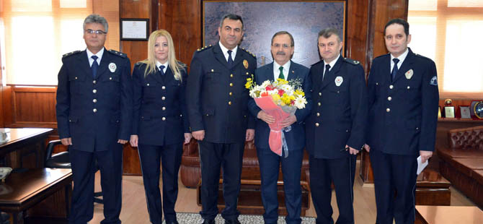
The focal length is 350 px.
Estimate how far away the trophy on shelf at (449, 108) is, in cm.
550.0
